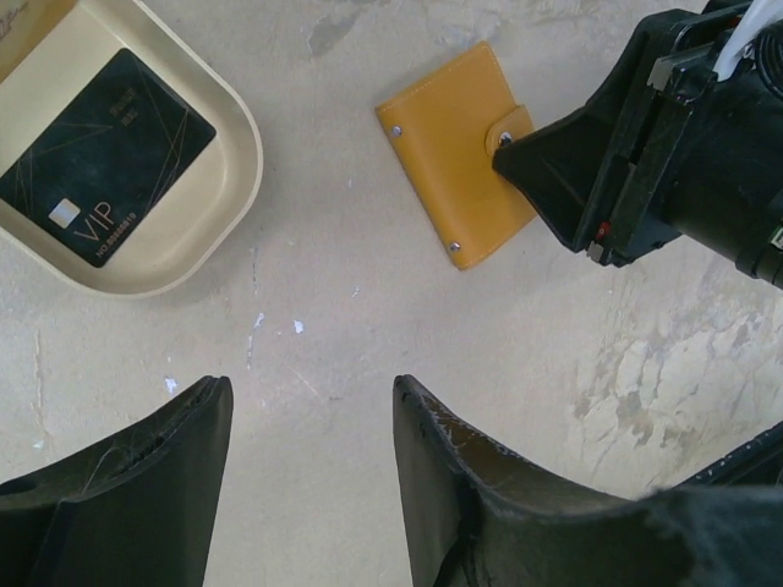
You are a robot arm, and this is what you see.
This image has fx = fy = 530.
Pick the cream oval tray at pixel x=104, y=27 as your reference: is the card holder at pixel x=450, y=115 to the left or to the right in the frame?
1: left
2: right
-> 2
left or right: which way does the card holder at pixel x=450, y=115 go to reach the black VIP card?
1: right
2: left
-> 2
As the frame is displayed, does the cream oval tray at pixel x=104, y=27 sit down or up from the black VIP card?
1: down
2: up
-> 2
